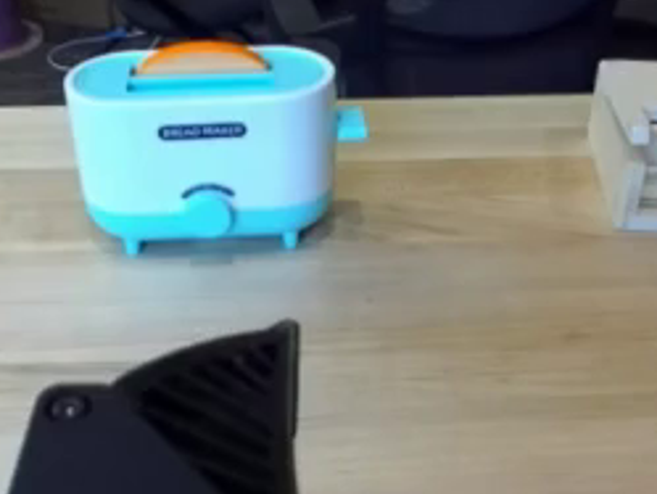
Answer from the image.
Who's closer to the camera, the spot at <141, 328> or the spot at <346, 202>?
spot at <141, 328>
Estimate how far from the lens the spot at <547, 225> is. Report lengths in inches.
19.7
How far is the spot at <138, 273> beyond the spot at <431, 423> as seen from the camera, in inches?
3.2
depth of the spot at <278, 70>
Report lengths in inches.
20.0
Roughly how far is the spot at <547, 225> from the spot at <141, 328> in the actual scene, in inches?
8.4
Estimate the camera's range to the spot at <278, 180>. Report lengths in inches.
19.4
